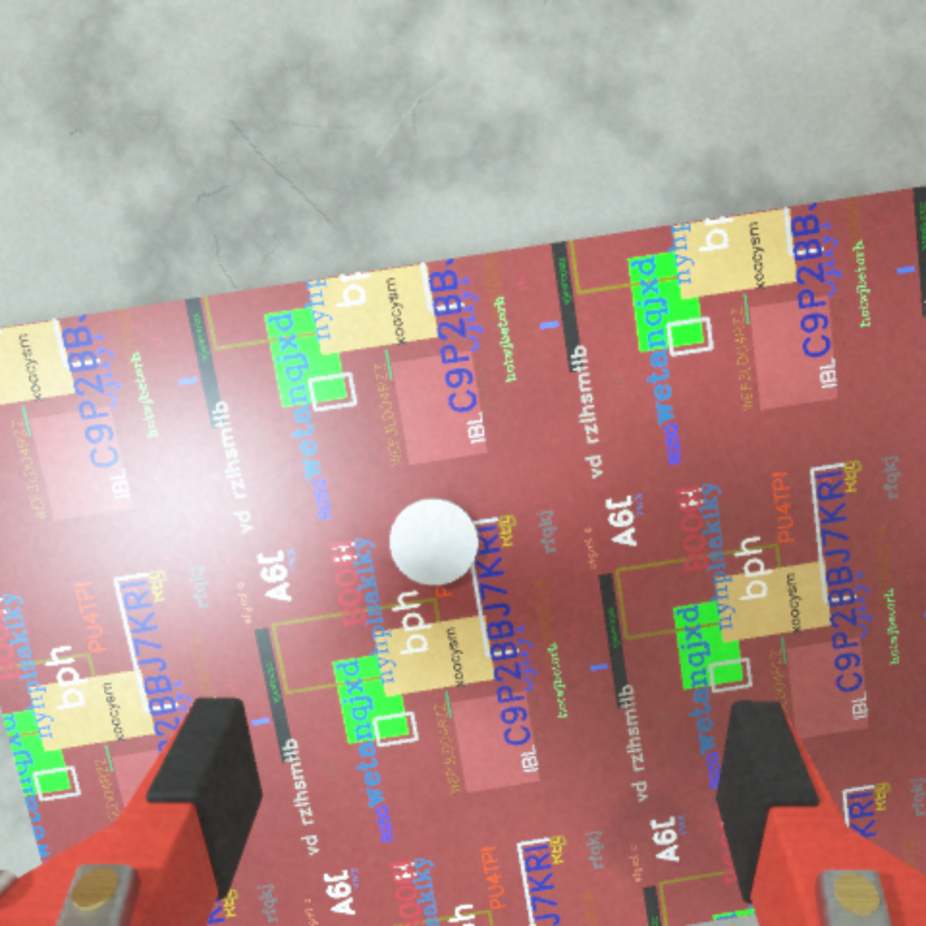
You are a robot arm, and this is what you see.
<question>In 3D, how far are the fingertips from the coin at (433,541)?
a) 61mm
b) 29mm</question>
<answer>a</answer>
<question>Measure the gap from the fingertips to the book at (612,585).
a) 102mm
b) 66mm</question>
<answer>b</answer>
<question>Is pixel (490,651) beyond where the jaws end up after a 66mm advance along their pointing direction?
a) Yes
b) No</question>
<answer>b</answer>
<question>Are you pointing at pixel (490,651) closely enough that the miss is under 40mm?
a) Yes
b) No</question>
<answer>a</answer>
